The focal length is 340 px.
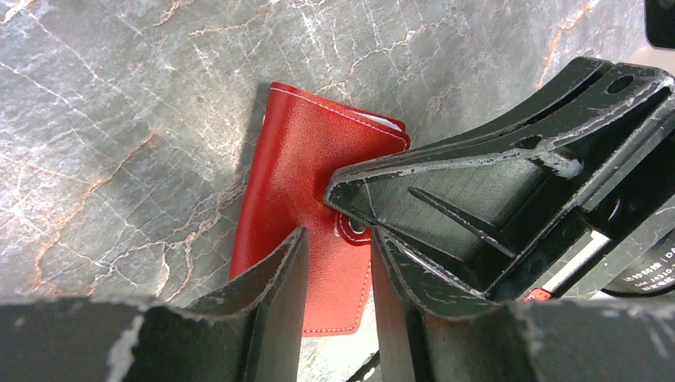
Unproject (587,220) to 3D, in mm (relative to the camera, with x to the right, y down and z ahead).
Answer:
(88, 10, 122)

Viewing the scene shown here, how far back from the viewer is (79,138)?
11.3 cm

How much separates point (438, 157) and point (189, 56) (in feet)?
0.332

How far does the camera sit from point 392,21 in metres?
0.171

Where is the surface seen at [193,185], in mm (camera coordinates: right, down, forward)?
(-59, -3, 135)

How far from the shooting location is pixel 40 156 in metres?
0.108

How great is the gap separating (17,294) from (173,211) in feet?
0.175

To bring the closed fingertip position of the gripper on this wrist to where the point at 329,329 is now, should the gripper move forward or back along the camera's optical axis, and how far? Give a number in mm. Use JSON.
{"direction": "forward", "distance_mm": 29}

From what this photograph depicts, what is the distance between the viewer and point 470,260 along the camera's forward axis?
153mm

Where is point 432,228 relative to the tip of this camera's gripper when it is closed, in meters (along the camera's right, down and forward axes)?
(0.040, -0.003, -0.002)

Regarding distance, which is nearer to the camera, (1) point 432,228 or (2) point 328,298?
(1) point 432,228

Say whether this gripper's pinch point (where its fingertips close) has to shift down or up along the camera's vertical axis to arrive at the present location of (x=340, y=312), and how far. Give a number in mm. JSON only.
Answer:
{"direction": "down", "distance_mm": 44}

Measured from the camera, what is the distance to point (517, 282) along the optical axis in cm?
13.4

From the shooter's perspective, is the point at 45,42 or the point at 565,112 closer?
the point at 45,42

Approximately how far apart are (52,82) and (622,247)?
0.195 meters

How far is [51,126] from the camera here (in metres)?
0.108

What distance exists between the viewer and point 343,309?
17.9 cm

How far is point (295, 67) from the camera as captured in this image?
0.148m

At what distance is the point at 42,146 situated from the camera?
0.108 metres

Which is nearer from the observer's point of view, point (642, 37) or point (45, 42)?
point (45, 42)

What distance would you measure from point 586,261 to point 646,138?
46 millimetres

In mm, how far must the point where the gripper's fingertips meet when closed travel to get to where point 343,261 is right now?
26

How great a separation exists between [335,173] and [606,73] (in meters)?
0.111

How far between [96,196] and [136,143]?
0.89 inches

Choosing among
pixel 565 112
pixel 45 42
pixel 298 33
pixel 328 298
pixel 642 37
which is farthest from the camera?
pixel 642 37

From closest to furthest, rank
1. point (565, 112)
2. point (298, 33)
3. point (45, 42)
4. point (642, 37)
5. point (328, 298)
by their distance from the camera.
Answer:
point (45, 42) < point (565, 112) < point (298, 33) < point (328, 298) < point (642, 37)

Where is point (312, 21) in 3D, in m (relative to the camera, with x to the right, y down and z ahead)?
(-0.013, -0.074, 0.148)
